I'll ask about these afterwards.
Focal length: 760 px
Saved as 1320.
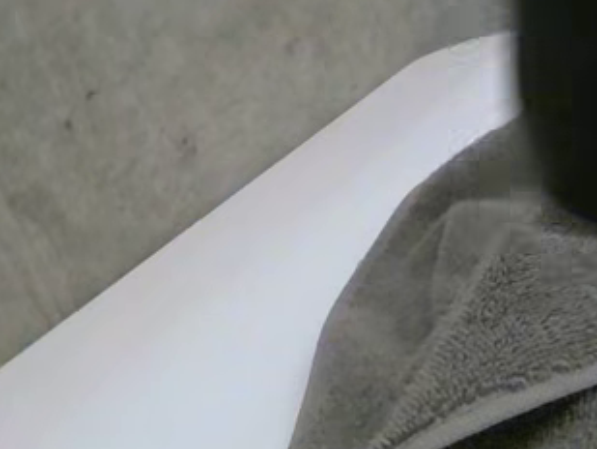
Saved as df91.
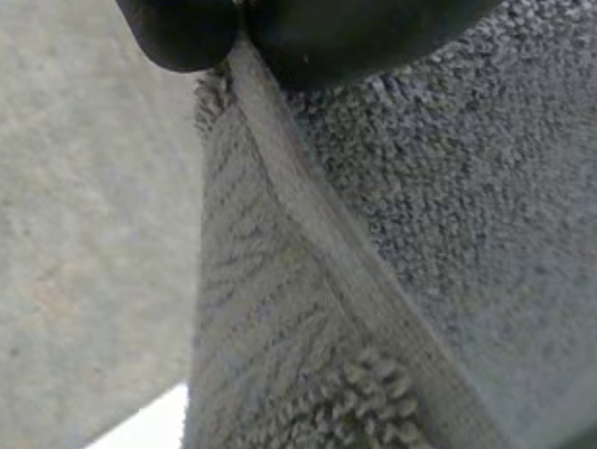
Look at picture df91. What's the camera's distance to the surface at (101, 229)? 646mm.
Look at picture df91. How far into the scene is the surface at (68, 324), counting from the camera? 633mm.
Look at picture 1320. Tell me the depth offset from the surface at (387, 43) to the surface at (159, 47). -266mm.
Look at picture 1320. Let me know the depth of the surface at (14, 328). 647mm.
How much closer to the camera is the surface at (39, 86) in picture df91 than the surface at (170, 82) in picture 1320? 162mm.
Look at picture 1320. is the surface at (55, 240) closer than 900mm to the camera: Yes.
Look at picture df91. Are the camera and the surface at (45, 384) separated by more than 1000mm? No.
